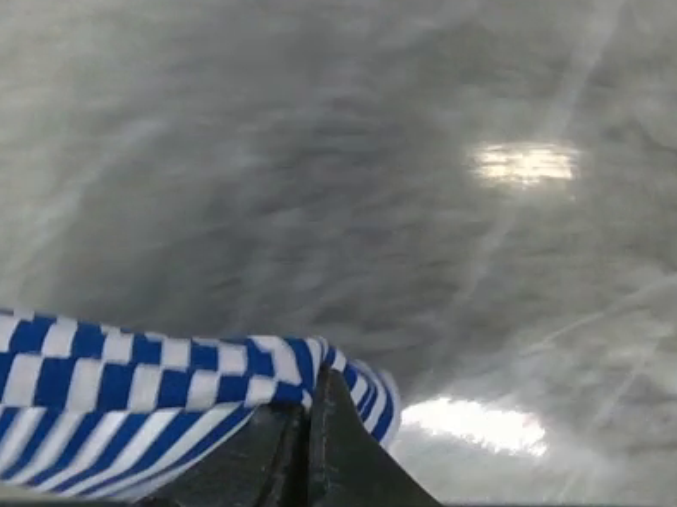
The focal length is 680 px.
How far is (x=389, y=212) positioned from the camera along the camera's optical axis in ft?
1.033

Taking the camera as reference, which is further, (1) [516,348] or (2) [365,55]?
(2) [365,55]

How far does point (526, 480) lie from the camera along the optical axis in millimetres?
282

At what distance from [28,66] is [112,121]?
8.9cm

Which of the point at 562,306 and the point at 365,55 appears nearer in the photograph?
the point at 562,306

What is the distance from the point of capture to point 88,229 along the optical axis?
0.416 m

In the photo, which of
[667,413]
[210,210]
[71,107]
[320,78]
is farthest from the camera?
[71,107]

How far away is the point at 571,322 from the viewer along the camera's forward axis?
0.898ft

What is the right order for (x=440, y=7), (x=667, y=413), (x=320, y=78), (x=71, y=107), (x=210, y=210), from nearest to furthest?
1. (x=667, y=413)
2. (x=440, y=7)
3. (x=320, y=78)
4. (x=210, y=210)
5. (x=71, y=107)

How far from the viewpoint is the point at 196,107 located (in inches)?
14.68

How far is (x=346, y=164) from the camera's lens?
1.070 ft

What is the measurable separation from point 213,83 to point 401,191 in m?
0.126

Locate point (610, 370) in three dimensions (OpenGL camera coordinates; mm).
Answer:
(108, -47, -266)

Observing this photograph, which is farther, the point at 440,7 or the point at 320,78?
the point at 320,78

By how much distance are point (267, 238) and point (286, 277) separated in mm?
23

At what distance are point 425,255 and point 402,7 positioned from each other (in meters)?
0.112

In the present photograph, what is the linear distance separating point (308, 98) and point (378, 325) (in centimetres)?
11.7

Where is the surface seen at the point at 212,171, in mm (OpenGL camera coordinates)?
(-68, 44, -367)

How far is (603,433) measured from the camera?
10.50 inches

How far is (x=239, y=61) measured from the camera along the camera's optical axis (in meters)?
0.358

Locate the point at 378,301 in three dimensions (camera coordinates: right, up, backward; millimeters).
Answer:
(19, -23, -317)

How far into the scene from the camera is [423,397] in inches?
12.03

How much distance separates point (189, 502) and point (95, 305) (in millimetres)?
365
